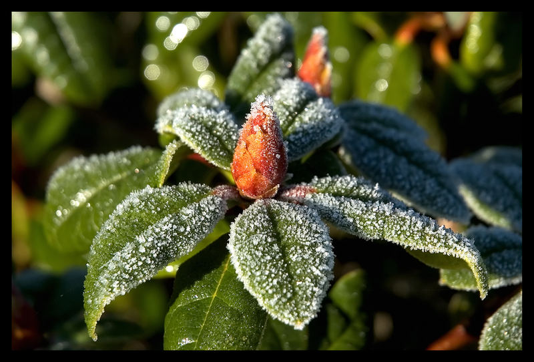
how far away is the leaf with white frost edge at (x=391, y=224) from the camera in this shot
Tell me briefly. 22.5 cm or so.
